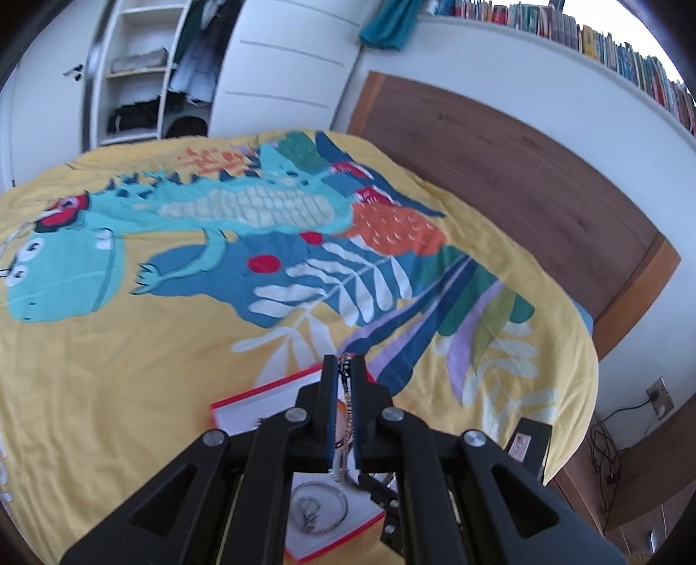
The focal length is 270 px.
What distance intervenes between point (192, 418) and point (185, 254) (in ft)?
0.979

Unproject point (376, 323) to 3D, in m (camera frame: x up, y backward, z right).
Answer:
(-0.052, -0.453, 0.053)

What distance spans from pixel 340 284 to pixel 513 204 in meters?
0.679

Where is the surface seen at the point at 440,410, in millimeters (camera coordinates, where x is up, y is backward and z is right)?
(-179, -361, 146)

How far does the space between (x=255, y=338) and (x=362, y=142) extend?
34.16 inches

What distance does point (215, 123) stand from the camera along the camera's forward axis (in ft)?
3.493

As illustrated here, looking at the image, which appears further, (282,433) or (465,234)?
(465,234)

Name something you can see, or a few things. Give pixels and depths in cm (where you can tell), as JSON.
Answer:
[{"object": "black box", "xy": [529, 441], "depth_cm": 12.0}, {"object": "wooden headboard", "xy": [522, 174], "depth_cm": 67.7}, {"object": "silver chain necklace", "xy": [347, 391]}]

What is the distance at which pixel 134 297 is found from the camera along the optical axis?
0.327 metres

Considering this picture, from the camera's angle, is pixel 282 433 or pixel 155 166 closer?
pixel 282 433

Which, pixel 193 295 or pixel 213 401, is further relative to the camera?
pixel 193 295

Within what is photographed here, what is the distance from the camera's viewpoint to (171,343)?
1.005 feet

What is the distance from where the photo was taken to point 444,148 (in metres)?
0.893

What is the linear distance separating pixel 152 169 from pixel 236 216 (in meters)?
0.402

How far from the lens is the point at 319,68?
110.1 centimetres

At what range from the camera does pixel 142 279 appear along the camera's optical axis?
0.355 meters

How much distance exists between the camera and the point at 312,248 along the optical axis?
1.803ft

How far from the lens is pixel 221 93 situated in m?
0.955
